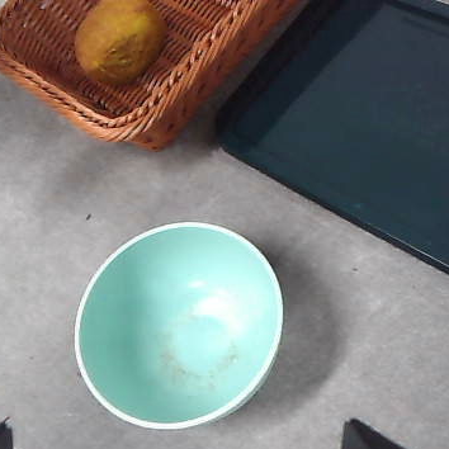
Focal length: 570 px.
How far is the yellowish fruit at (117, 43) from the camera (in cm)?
41.5
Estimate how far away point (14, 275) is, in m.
0.429
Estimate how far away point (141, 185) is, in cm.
42.2
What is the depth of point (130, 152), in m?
0.436
